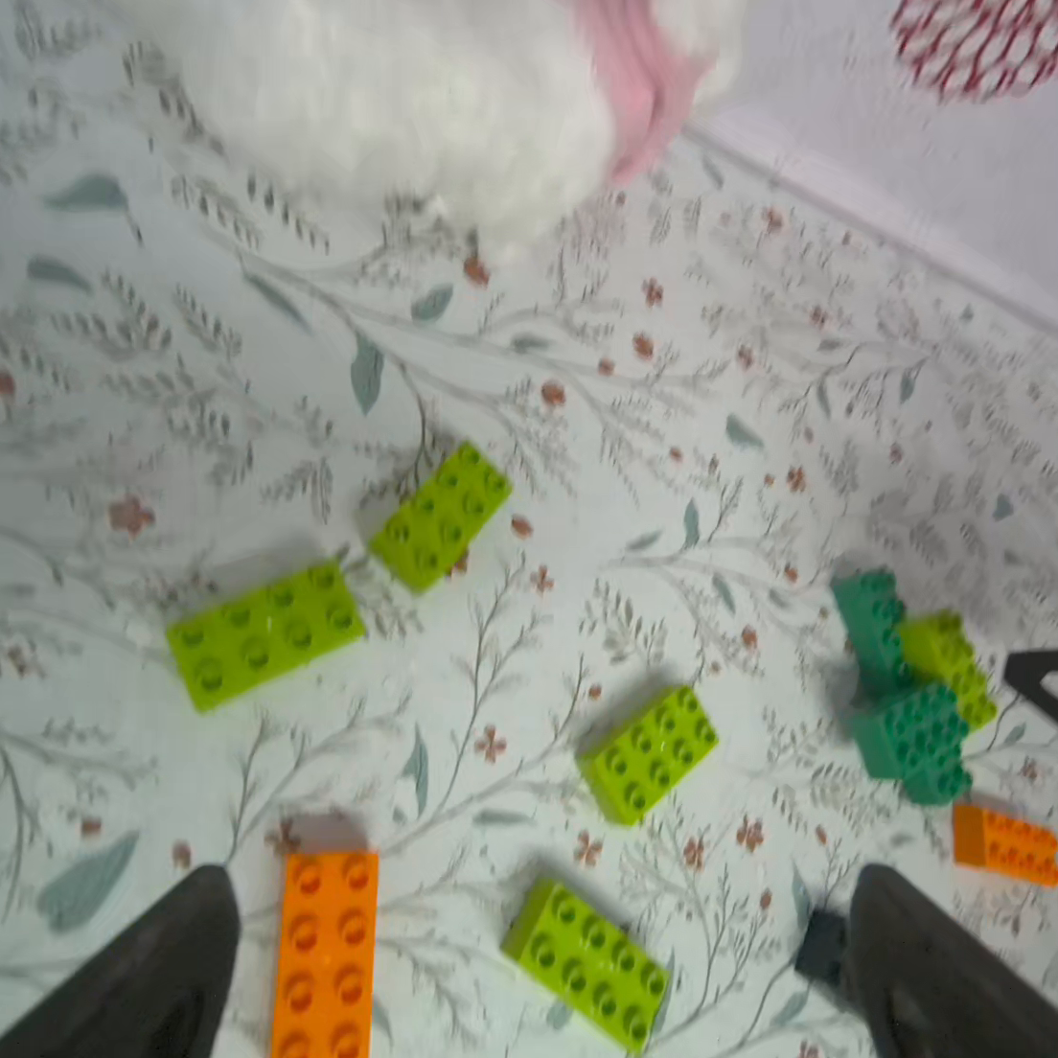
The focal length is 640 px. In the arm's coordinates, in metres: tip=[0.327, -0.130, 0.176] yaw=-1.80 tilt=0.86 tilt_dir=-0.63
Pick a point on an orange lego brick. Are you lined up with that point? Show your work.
Orange lego brick: at (331, 885)
Spot straight below the gripper: (358, 806)
Error right in the image ≈ -0.010 m
Error up in the image ≈ -0.022 m
Image right, in the arm's axes = (cos(yaw), sin(yaw)) = (cos(-1.80), sin(-1.80)) = (-0.227, -0.974)
Image up, in the arm's axes = (-sin(yaw), cos(yaw)) = (0.974, -0.227)
Move = error right × image right + error up × image up = -0.010 × (-0.227, -0.974) + (-0.022) × (0.974, -0.227) = (-0.019, 0.015) m
New position = tip + move = (0.327, -0.130) + (-0.019, 0.015) = (0.308, -0.115) m
Length of the move = √((-0.019)² + 0.015²) = 0.024 m
Lined up (within 0.02 m)? 0.024 ≥ 0.02, so no
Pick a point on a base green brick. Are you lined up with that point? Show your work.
Base green brick: at (650, 752)
Spot straight below the gripper: (358, 806)
Error right in the image ≈ 0.124 m
Error up in the image ≈ 0.019 m
Image right, in the arm's axes = (cos(yaw), sin(yaw)) = (cos(-1.80), sin(-1.80)) = (-0.227, -0.974)
Image up, in the arm's axes = (-sin(yaw), cos(yaw)) = (0.974, -0.227)
Move = error right × image right + error up × image up = 0.124 × (-0.227, -0.974) + 0.019 × (0.974, -0.227) = (-0.010, -0.125) m
New position = tip + move = (0.327, -0.130) + (-0.010, -0.125) = (0.317, -0.255) m
Length of the move = √((-0.010)² + (-0.125)²) = 0.125 m
Lined up (within 0.02 m)? 0.125 ≥ 0.02, so no
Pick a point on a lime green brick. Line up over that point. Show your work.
Lime green brick: at (567, 944)
Spot straight below the gripper: (358, 806)
Error right in the image ≈ 0.082 m
Error up in the image ≈ -0.050 m
Image right, in the arm's axes = (cos(yaw), sin(yaw)) = (cos(-1.80), sin(-1.80)) = (-0.227, -0.974)
Image up, in the arm's axes = (-sin(yaw), cos(yaw)) = (0.974, -0.227)
Move = error right × image right + error up × image up = 0.082 × (-0.227, -0.974) + (-0.050) × (0.974, -0.227) = (-0.067, -0.069) m
New position = tip + move = (0.327, -0.130) + (-0.067, -0.069) = (0.260, -0.199) m
Length of the move = √((-0.067)² + (-0.069)²) = 0.096 m
Lined up before the move (within 0.02 m)? 0.096 ≥ 0.02, so no
